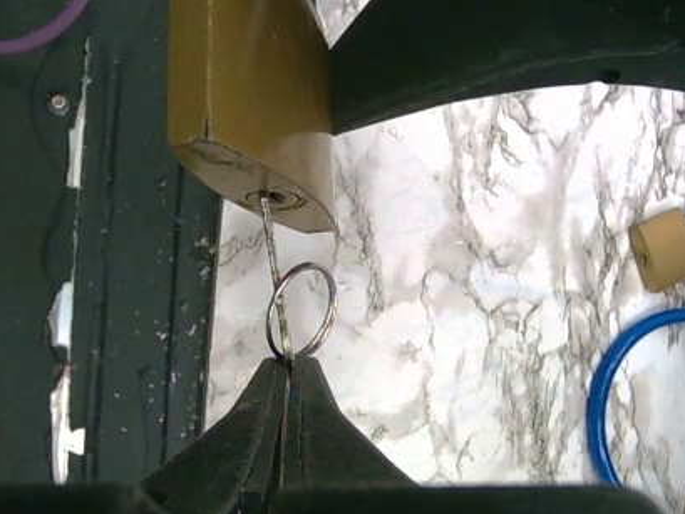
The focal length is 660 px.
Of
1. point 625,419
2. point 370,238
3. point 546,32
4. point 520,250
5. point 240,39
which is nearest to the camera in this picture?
point 240,39

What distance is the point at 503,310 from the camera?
494 mm

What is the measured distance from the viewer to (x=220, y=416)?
16.70 inches

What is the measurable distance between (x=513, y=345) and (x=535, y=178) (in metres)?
0.127

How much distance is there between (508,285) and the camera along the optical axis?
1.625 feet

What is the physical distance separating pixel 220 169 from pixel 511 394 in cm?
42.0

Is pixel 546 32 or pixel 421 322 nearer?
pixel 546 32

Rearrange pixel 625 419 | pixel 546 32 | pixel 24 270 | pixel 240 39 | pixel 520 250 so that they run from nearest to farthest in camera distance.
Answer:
pixel 240 39, pixel 546 32, pixel 24 270, pixel 520 250, pixel 625 419

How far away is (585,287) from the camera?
20.39 inches

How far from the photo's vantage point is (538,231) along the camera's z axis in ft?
1.654

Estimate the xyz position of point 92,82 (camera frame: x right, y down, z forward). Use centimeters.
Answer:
(-15.2, -10.6, 39.9)

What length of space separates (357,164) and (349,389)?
155 millimetres

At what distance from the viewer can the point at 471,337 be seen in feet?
1.592

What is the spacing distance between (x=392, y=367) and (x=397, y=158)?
0.483 feet

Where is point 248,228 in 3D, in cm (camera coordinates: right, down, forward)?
(-6.2, -1.8, 43.1)

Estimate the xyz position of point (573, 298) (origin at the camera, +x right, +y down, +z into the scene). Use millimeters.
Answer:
(179, 33, 515)

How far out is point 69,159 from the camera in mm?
394

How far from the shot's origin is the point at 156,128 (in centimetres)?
41.5

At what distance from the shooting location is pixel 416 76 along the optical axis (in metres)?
0.169

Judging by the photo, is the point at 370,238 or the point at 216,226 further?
the point at 370,238

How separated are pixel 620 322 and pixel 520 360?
9.7 cm

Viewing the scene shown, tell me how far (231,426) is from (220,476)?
0.062ft

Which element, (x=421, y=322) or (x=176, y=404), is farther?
(x=421, y=322)
